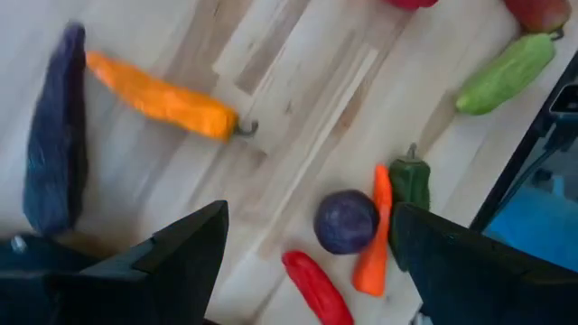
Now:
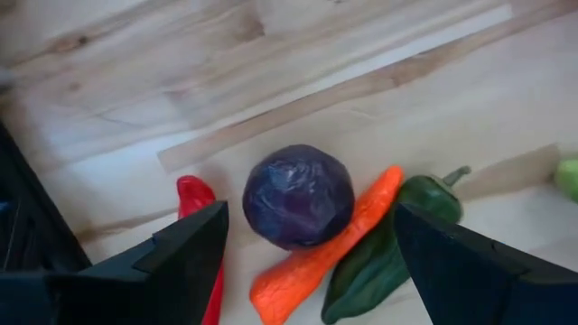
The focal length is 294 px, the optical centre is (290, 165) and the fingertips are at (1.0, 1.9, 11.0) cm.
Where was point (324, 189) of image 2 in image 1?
[360, 212]
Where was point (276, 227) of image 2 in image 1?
[347, 245]
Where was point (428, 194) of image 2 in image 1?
[405, 169]
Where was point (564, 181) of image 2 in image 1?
[464, 109]
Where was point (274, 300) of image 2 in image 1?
[371, 281]
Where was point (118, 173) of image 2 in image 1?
[242, 279]
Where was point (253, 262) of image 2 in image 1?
[343, 270]
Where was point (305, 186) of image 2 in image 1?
[349, 217]
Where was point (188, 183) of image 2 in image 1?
[289, 257]
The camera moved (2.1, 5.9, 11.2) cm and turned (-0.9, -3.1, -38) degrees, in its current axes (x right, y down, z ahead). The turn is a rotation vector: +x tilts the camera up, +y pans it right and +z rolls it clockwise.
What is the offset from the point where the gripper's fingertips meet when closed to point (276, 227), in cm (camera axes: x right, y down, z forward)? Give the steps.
In image 1: (347, 245)
Lens distortion: small
Corrected for the turn = (347, 245) rotated by (0.9, 3.1, 38) degrees = (302, 264)
Disparity in y = 264 - 227 = 37 px
Pixels from centre = 264 - 165 = 99 px
Depth = (focal length × move down - pixels from centre × move ahead) / disparity = (294 × 5.9 - 99 × 11.2) / 37 = (1734.6 - 1108.8) / 37 = 625.8 / 37 = 16.9 cm
Right of the camera = (x - centre x) × depth / focal length = (276 - 290) × 16.9 / 294 = -0.8 cm
Down from the camera = (y - centre y) × depth / focal length = (227 - 165) × 16.9 / 294 = 3.6 cm
From the fingertips = (right, down, depth) - fingertips = (-0.8, 3.6, 16.9) - (1.0, 1.9, 11.0) = (-1.8, 1.7, 5.9) cm
Would closing now pinch that exact spot? no
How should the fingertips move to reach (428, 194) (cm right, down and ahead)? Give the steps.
In image 1: (405, 169)
Lens distortion: small
Corrected for the turn = (405, 169) rotated by (0.9, 3.1, 38) degrees = (396, 241)
Disparity in y = 241 - 194 = 47 px
Pixels from centre = 241 - 165 = 76 px
Depth = (focal length × move down - pixels from centre × move ahead) / disparity = (294 × 5.9 - 76 × 11.2) / 47 = (1734.6 - 851.2) / 47 = 883.4 / 47 = 18.8 cm
Right of the camera = (x - centre x) × depth / focal length = (428 - 290) × 18.8 / 294 = 8.8 cm
Down from the camera = (y - centre y) × depth / focal length = (194 - 165) × 18.8 / 294 = 1.9 cm
From the fingertips = (right, down, depth) - fingertips = (8.8, 1.9, 18.8) - (1.0, 1.9, 11.0) = (7.8, 0.0, 7.8) cm
Would closing now pinch that exact spot? no
